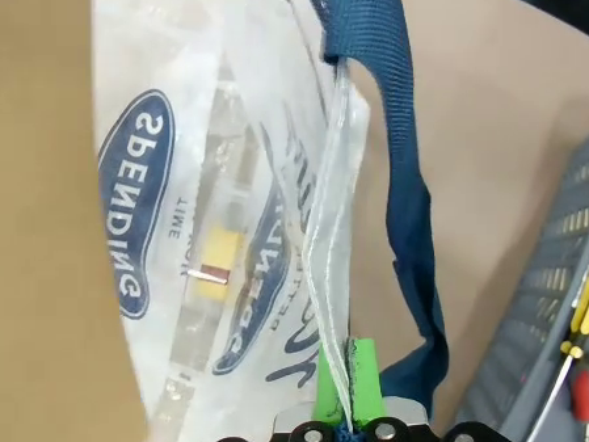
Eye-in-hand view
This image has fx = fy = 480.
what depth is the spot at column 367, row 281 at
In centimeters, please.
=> Maybe 33.7 cm.
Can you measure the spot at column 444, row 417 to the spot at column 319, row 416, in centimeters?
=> 25.8 cm
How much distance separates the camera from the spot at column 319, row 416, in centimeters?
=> Roughly 11.8 cm from the viewpoint.
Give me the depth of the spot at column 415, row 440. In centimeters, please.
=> 10.2 cm or so.
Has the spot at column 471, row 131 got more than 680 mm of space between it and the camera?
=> Nope.
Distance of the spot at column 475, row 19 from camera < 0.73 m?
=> Yep.
